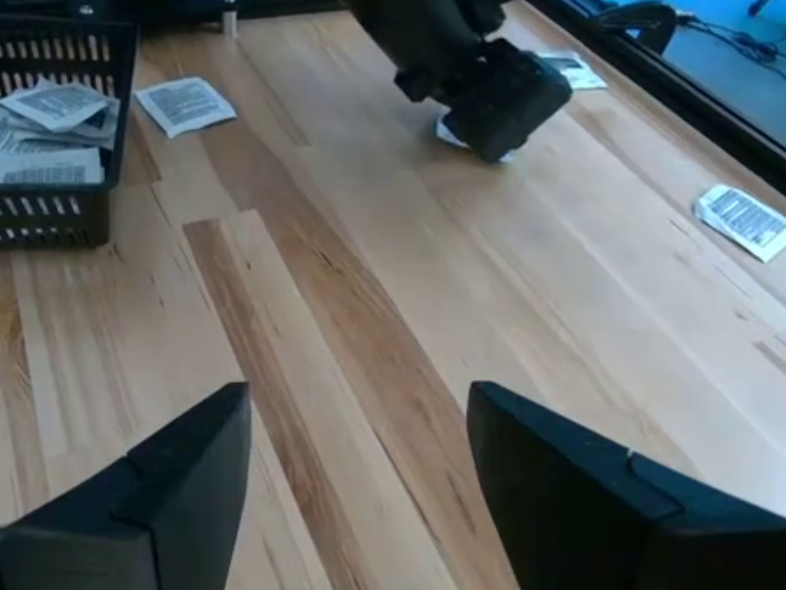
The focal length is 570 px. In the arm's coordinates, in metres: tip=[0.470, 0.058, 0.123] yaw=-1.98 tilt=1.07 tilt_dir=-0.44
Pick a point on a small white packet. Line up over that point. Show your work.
Small white packet: pixel (736, 215)
Where the gripper would land: (327, 585)
Gap right in the image ≈ 0.276 m
Gap up in the image ≈ 0.232 m
Image right, in the arm's axes = (cos(yaw), sin(yaw)) = (cos(-1.98), sin(-1.98)) = (-0.398, -0.917)
Image up, in the arm's axes = (-sin(yaw), cos(yaw)) = (0.917, -0.398)
Move = gap right × image right + gap up × image up = 0.276 × (-0.398, -0.917) + 0.232 × (0.917, -0.398) = (0.103, -0.345) m
New position = tip + move = (0.470, 0.058) + (0.103, -0.345) = (0.573, -0.287) m
Length of the move = √(0.103² + (-0.345)²) = 0.360 m
Already lined up (within 0.02 m)? 0.360 ≥ 0.02, so no
